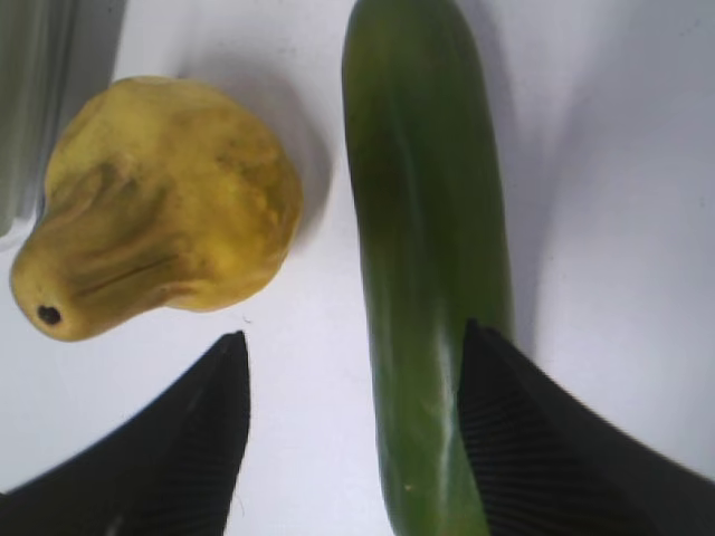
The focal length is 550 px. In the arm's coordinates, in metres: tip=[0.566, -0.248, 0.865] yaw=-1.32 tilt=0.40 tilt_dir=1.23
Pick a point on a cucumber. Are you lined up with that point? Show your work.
Cucumber: pixel (425, 168)
Where the gripper would land: (389, 318)
Gap right in the image ≈ 0.008 m
Gap up in the image ≈ 0.041 m
Image right, in the arm's axes = (cos(yaw), sin(yaw)) = (cos(-1.32), sin(-1.32)) = (0.248, -0.969)
Image up, in the arm's axes = (-sin(yaw), cos(yaw)) = (0.969, 0.248)
Move = gap right · image right + gap up · image up = 0.008 · (0.248, -0.969) + 0.041 · (0.969, 0.248) = (0.042, 0.002) m
Target = tip + move = (0.566, -0.248) + (0.042, 0.002) = (0.608, -0.246) m
Length of the move = √(0.042² + 0.002²) = 0.042 m
Lined up (within 0.02 m)? 0.042 ≥ 0.02, so no
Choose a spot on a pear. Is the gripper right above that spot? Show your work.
Pear: pixel (168, 207)
Where the gripper would land: (389, 318)
Gap right in the image ≈ -0.053 m
Gap up in the image ≈ 0.030 m
Image right, in the arm's axes = (cos(yaw), sin(yaw)) = (cos(-1.32), sin(-1.32)) = (0.248, -0.969)
Image up, in the arm's axes = (-sin(yaw), cos(yaw)) = (0.969, 0.248)
Move = gap right · image right + gap up · image up = -0.053 · (0.248, -0.969) + 0.030 · (0.969, 0.248) = (0.016, 0.059) m
Target = tip + move = (0.566, -0.248) + (0.016, 0.059) = (0.582, -0.189) m
Length of the move = √(0.016² + 0.059²) = 0.061 m
Lined up (within 0.02 m)? 0.061 ≥ 0.02, so no
